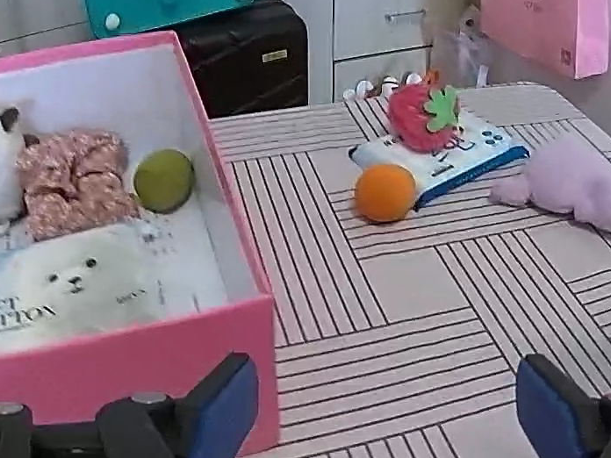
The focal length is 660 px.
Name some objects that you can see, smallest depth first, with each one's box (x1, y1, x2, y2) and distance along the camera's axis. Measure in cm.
pink scrunchie: [17, 131, 140, 241], 41.9 cm
green ball: [133, 149, 195, 213], 43.8 cm
orange fruit: [354, 163, 417, 224], 44.8 cm
red strawberry toy: [387, 82, 458, 153], 50.9 cm
blue wipes package: [349, 110, 529, 210], 52.6 cm

